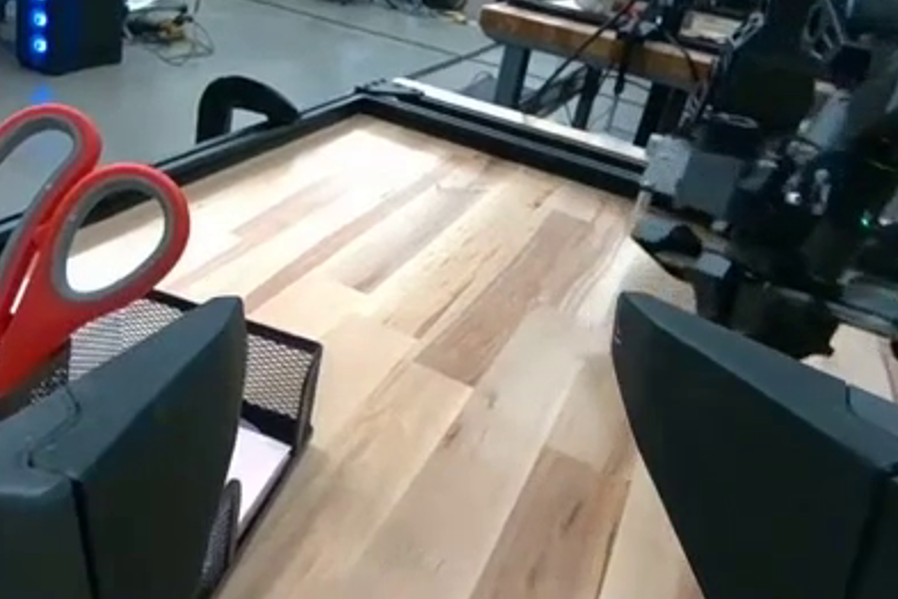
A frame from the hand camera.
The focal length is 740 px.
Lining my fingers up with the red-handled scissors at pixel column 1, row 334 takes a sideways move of 4.8 in to the left.
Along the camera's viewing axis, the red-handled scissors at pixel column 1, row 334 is 8.7 in out.
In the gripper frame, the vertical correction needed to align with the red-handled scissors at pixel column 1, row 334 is 2.3 in down.
